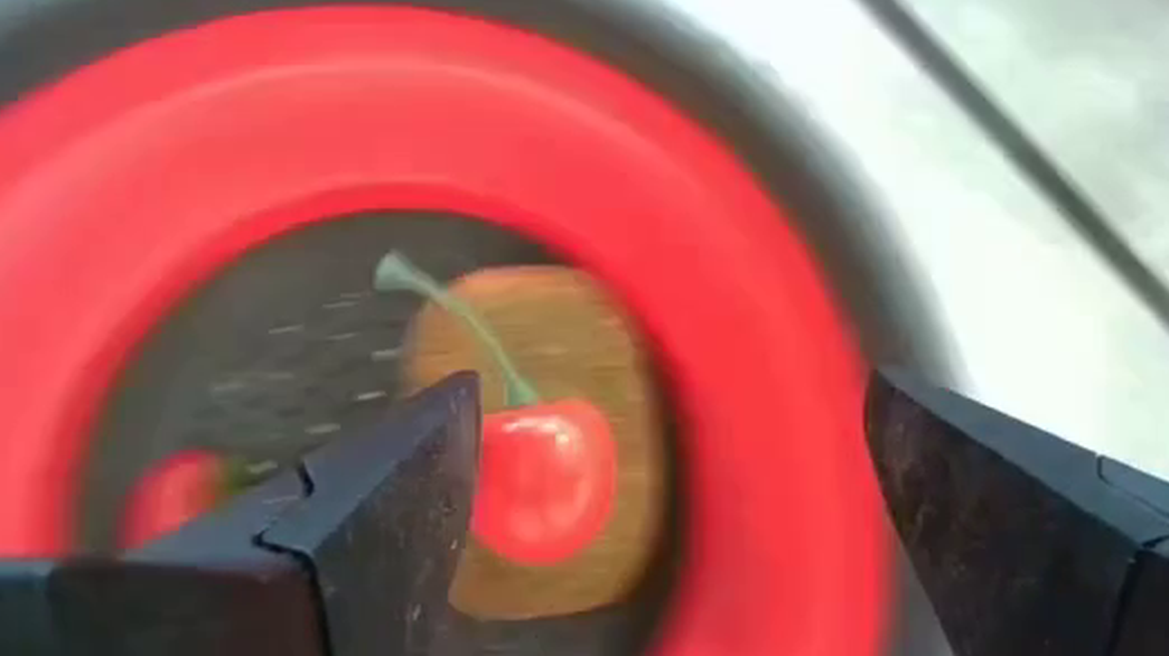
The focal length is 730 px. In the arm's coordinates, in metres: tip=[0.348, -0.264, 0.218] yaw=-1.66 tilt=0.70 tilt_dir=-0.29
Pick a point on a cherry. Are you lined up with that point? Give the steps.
Cherry: pixel (538, 473)
Where the gripper would land if lowered straight down: (644, 443)
Error right in the picture ≈ -0.021 m
Error up in the picture ≈ -0.007 m
Picture right, in the arm's axes = (cos(yaw), sin(yaw)) = (cos(-1.66), sin(-1.66)) = (-0.089, -0.996)
Picture up, in the arm's axes = (-sin(yaw), cos(yaw)) = (0.996, -0.089)
Move = error right · picture right + error up · picture up = -0.021 · (-0.089, -0.996) + (-0.007) · (0.996, -0.089) = (-0.005, 0.022) m
New position = tip + move = (0.348, -0.264) + (-0.005, 0.022) = (0.343, -0.242) m
Length of the move = √((-0.005)² + 0.022²) = 0.023 m
Lined up (within 0.02 m)? 0.023 ≥ 0.02, so no
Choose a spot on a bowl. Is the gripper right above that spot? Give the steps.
Bowl: pixel (782, 444)
Where the gripper would land if lowered straight down: (644, 443)
Error right in the picture ≈ 0.030 m
Error up in the picture ≈ 0.001 m
Picture right, in the arm's axes = (cos(yaw), sin(yaw)) = (cos(-1.66), sin(-1.66)) = (-0.089, -0.996)
Picture up, in the arm's axes = (-sin(yaw), cos(yaw)) = (0.996, -0.089)
Move = error right · picture right + error up · picture up = 0.030 · (-0.089, -0.996) + 0.001 · (0.996, -0.089) = (-0.002, -0.030) m
New position = tip + move = (0.348, -0.264) + (-0.002, -0.030) = (0.346, -0.294) m
Length of the move = √((-0.002)² + (-0.030)²) = 0.030 m
Lined up (within 0.02 m)? 0.030 ≥ 0.02, so no
